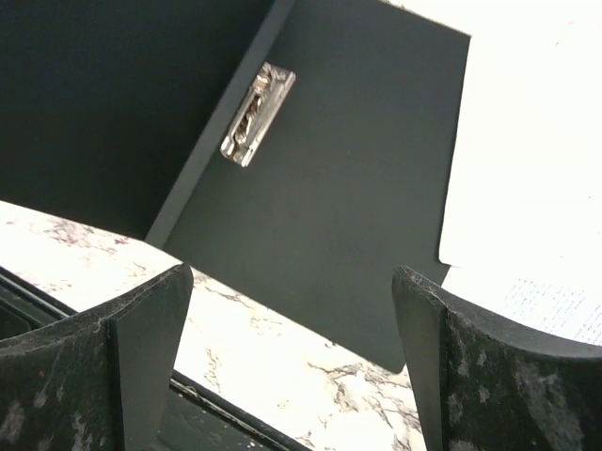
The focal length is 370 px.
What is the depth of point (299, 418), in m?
0.31
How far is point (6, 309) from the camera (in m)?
0.34
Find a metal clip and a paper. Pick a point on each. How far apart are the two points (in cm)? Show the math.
Metal clip: at (273, 84), depth ≈ 33.5 cm
Paper: at (523, 206), depth ≈ 31.3 cm
Difference across the image ≈ 24.4 cm
Depth difference = 33.5 − 31.3 = 2.2 cm
Straight-line distance = √(difference across the image² + depth difference²) = √(24.4² + 2.2²) = 24.5 cm
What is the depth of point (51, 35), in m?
0.19
